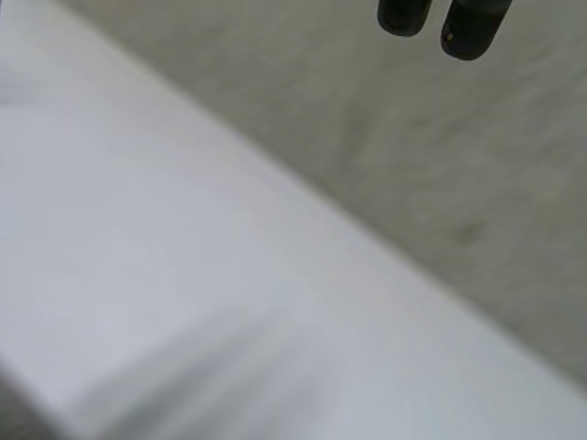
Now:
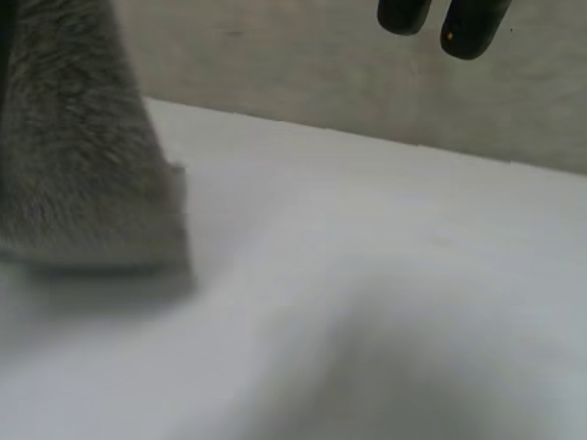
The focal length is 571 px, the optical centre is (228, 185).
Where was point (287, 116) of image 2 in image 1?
[228, 120]
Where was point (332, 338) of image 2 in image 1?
[175, 329]
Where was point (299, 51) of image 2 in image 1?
[258, 74]
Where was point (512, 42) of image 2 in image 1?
[412, 149]
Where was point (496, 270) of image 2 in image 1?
[311, 320]
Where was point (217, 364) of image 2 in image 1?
[88, 319]
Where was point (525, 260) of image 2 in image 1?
[334, 320]
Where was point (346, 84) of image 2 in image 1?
[283, 118]
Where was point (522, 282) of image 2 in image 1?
[323, 335]
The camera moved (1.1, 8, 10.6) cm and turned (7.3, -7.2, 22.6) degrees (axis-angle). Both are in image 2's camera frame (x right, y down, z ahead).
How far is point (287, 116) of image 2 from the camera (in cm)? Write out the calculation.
Same point in image 1: (228, 120)
Lens distortion: small
Without the rotation = (228, 120) rotated by (-7.3, 7.2, -22.6) degrees = (287, 182)
Shift in y = 182 − 116 = 66 px
Pixels from centre = 182 − 185 = -3 px
Depth = (focal length × move down − pixels from centre × move ahead) ÷ shift = (571 × 8 − (-3) × 10.6) ÷ 66 = (4568 − (-31.8)) ÷ 66 = 4599.8 ÷ 66 = 69.7 cm
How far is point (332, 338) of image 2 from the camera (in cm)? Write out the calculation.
Same point in image 1: (175, 329)
Lens distortion: small
Without the rotation = (175, 329) rotated by (-7.3, 7.2, -22.6) degrees = (321, 404)
Shift in y = 404 − 338 = 66 px
Pixels from centre = 404 − 185 = 219 px
Depth = (focal length × move down − pixels from centre × move ahead) ÷ shift = (571 × 8 − 219 × 10.6) ÷ 66 = (4568 − 2321.4) ÷ 66 = 2246.6 ÷ 66 = 34.0 cm
